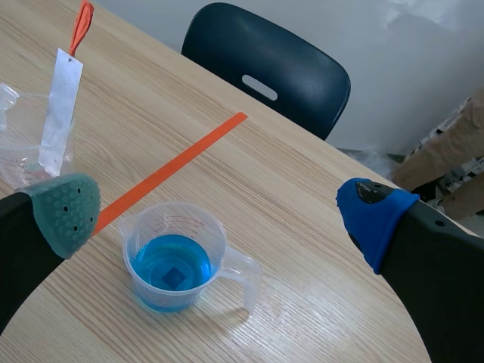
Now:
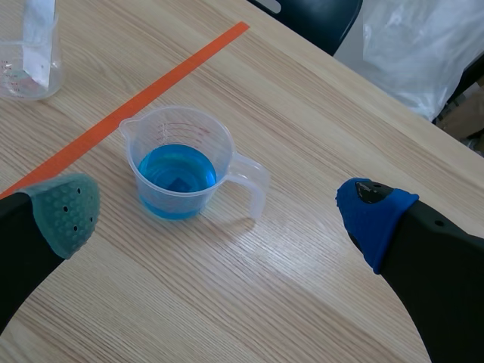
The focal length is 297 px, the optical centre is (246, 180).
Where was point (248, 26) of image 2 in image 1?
[246, 116]
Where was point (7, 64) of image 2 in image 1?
[23, 158]
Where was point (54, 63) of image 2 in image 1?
[66, 156]
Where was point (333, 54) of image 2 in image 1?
[325, 139]
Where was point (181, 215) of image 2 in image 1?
[174, 308]
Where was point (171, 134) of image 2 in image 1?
[168, 226]
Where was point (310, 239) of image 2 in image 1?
[307, 331]
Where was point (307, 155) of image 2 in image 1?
[302, 239]
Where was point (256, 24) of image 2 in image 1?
[254, 114]
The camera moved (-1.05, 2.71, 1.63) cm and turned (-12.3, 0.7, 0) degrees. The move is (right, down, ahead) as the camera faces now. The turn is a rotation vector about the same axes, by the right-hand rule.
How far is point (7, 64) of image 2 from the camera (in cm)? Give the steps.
Match in image 1: (23, 158)
Lens distortion: too large to triangulate
Depth by eye ≈ 33.0 cm
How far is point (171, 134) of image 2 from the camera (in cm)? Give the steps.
Match in image 1: (168, 226)
Lens distortion: small
With the camera's turn undone = (168, 226) rotated by (12.3, -0.7, 0) degrees = (165, 162)
Disparity in y = 162 − 134 = 28 px
Pixels from centre = 162 − 180 = -18 px
Depth = (focal length × move down − pixels from centre × move ahead) / disparity = (297 × 2.71 − (-18) × 1.63) / 28 = (804.87 − (-29.34)) / 28 = 834.21 / 28 = 29.8 cm
